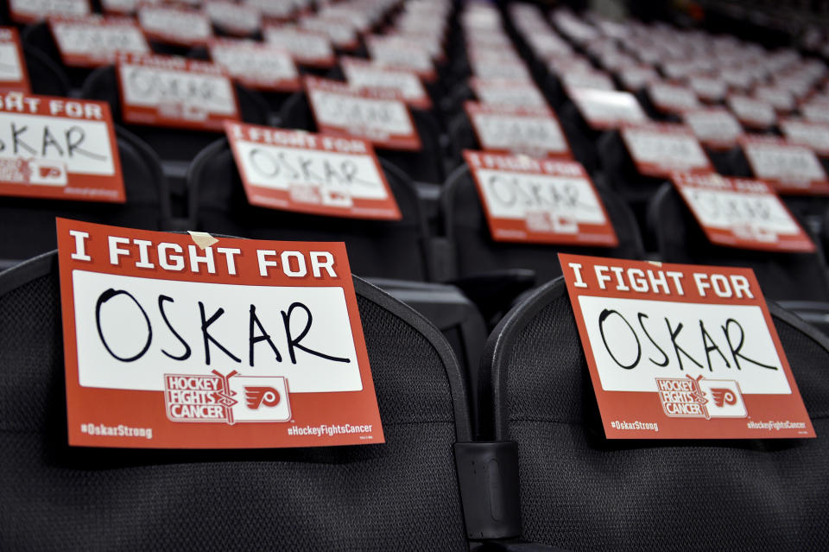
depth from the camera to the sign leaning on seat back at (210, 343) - 101 centimeters.
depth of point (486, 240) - 209 centimeters.
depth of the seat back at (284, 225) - 186 centimeters.
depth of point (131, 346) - 98 centimeters.
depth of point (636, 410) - 114 centimeters.
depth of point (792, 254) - 228 centimeters.
